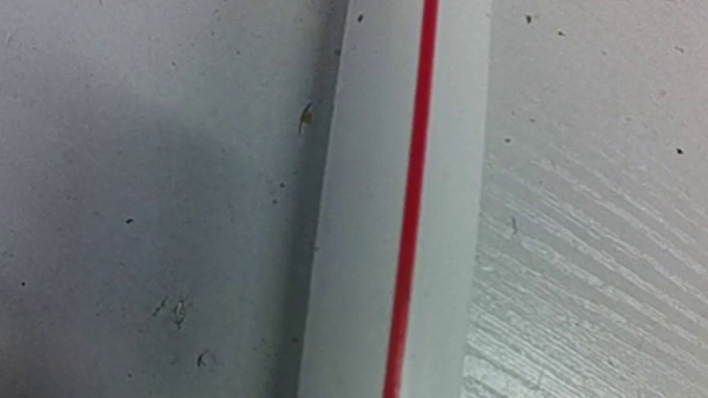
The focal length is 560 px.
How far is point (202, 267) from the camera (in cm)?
9.7
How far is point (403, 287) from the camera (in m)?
0.089
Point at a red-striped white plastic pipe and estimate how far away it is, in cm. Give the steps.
Pixel: (379, 382)
Opposite edges: (313, 276), (470, 294)
Size in pixels = √((470 - 313)² + (294 - 276)²) = 158 px
Real size ≈ 2.7 cm
Depth = focal length × real size / size in pixels = 560 × 2.7 / 158 = 9.6 cm
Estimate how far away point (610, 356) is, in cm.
10.0
